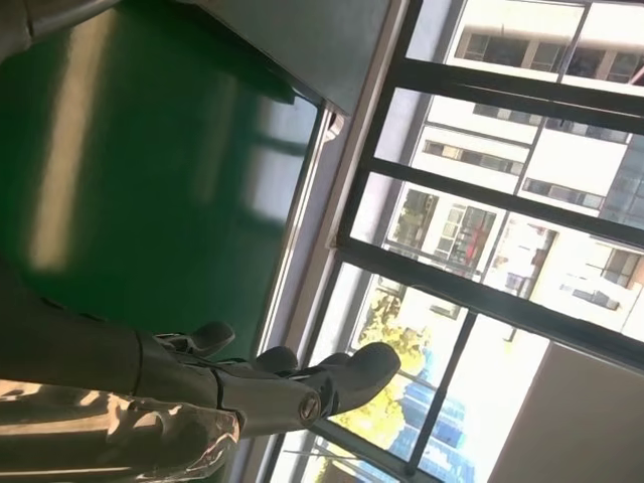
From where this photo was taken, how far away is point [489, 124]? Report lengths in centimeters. 274.9
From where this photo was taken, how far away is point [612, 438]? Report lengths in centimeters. 223.6
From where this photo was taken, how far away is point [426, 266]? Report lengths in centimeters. 272.0
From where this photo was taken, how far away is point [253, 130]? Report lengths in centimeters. 61.8
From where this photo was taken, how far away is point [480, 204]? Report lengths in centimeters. 271.1
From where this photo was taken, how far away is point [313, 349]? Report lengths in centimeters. 283.9
